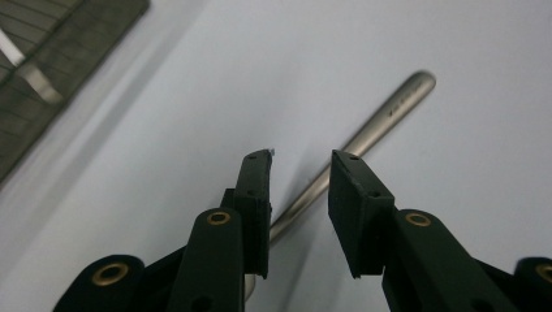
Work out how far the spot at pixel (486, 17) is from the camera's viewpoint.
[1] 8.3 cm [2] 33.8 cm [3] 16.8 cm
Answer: [3] 16.8 cm
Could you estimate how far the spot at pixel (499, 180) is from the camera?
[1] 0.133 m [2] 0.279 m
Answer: [1] 0.133 m
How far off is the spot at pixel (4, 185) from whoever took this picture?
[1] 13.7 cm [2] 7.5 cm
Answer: [1] 13.7 cm
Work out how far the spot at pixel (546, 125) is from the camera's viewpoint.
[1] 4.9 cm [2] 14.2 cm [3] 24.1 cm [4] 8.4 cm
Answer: [2] 14.2 cm
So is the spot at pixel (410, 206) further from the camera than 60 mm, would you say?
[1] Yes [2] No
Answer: [1] Yes
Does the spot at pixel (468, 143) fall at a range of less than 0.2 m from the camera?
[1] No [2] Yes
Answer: [2] Yes
